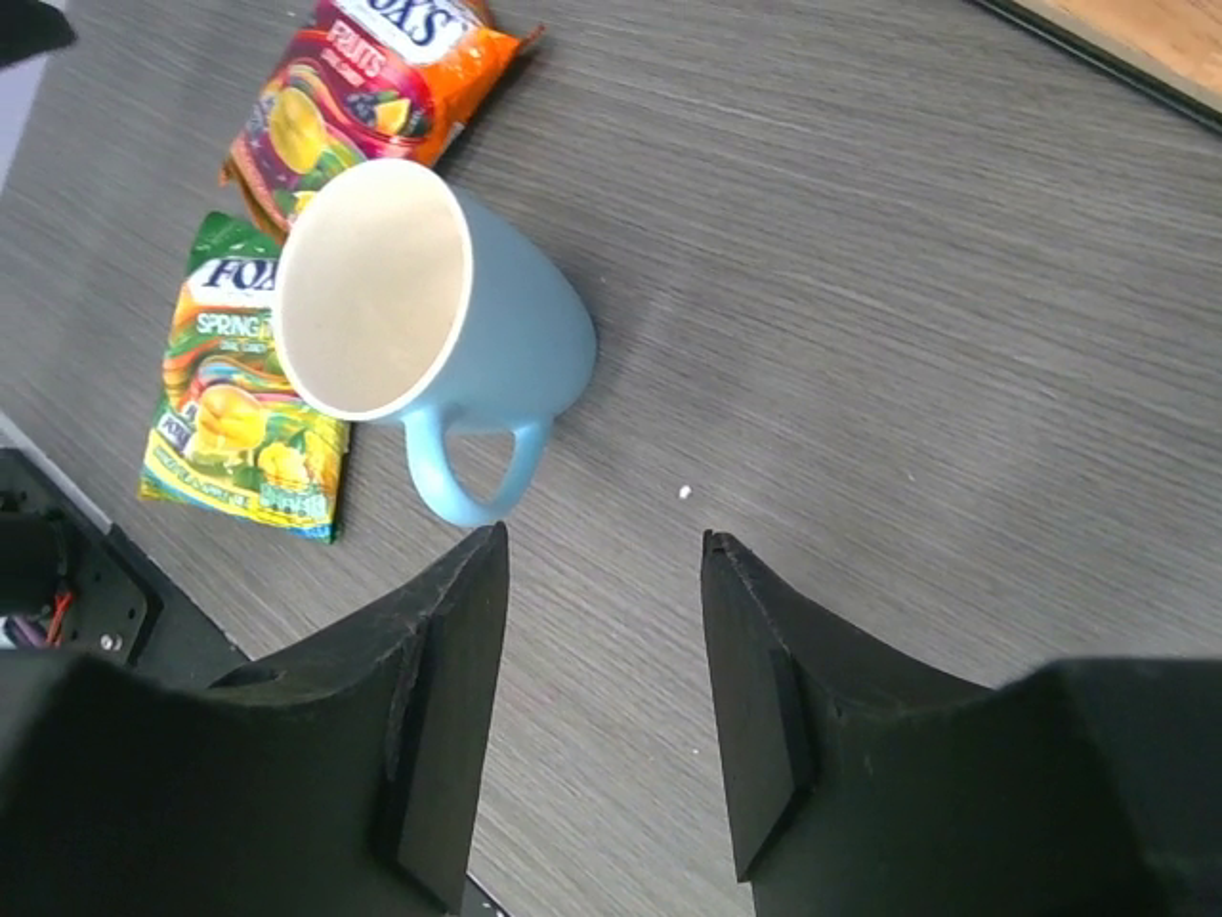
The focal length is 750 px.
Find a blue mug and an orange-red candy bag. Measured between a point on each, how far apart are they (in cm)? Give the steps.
Blue mug: at (422, 316), depth ≈ 28.6 cm
Orange-red candy bag: at (384, 77), depth ≈ 32.4 cm
Offset across the image ≈ 11.5 cm
Depth offset = 32.4 - 28.6 = 3.8 cm
Total distance = √(offset across the image² + depth offset²) = √(11.5² + 3.8²) = 12.1 cm
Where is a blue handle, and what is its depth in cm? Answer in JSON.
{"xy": [447, 497], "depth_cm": 22.4}
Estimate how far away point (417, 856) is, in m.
0.08
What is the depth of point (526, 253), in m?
0.25
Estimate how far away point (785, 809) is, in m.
0.08
